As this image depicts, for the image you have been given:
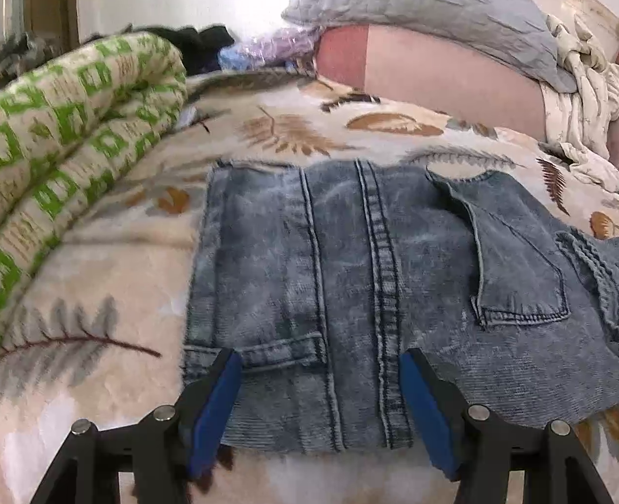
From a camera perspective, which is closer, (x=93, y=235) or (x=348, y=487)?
(x=348, y=487)

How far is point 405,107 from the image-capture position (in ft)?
1.684

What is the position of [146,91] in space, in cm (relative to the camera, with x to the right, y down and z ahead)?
(-21.9, -22.1, 32.2)

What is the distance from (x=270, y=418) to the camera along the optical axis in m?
0.105

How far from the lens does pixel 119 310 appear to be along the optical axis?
0.151 meters

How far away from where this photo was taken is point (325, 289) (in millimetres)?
137

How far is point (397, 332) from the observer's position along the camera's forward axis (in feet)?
0.403

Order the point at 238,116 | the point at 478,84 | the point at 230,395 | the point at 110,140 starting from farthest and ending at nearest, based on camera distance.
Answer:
1. the point at 478,84
2. the point at 238,116
3. the point at 110,140
4. the point at 230,395

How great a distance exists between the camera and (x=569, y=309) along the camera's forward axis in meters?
0.150

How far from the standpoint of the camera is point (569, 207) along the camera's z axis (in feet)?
1.035

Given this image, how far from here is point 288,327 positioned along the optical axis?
126 mm

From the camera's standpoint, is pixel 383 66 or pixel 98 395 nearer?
pixel 98 395

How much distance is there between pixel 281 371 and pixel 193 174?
231 mm

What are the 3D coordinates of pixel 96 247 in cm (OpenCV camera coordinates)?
(-16.3, -0.7, 18.9)

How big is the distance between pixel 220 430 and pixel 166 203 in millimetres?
209

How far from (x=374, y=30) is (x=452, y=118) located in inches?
9.64

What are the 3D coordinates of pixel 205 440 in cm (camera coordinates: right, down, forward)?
(-2.9, 5.0, 6.7)

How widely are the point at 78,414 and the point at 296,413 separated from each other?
0.370 ft

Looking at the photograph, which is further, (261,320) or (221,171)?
(221,171)

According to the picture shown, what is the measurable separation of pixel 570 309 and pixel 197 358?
235 mm

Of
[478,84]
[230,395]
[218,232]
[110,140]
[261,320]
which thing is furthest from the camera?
[478,84]

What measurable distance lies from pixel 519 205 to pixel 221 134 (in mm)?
353

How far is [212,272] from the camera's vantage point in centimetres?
14.9
